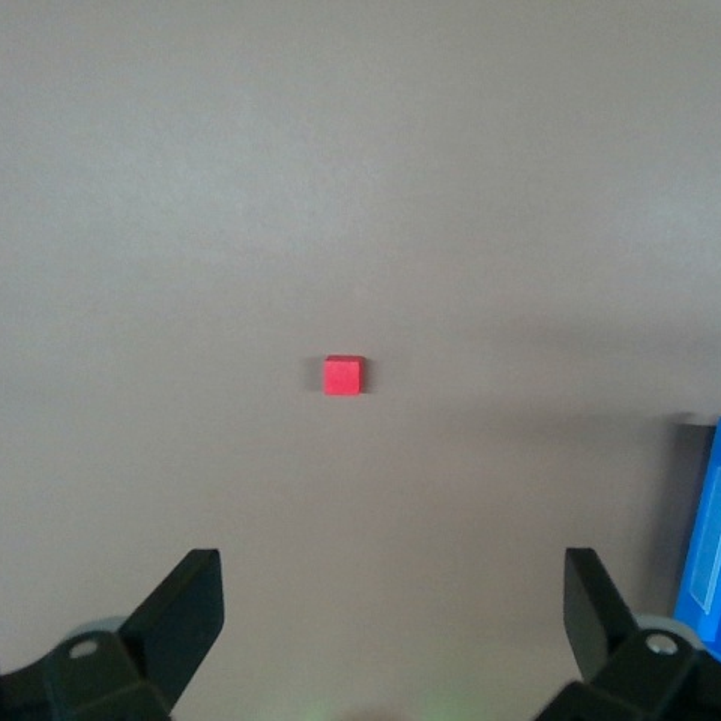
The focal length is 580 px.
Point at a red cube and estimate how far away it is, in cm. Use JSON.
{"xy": [341, 368], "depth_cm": 58.6}
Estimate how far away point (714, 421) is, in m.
0.628
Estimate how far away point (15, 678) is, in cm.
10.6
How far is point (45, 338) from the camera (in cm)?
60.1
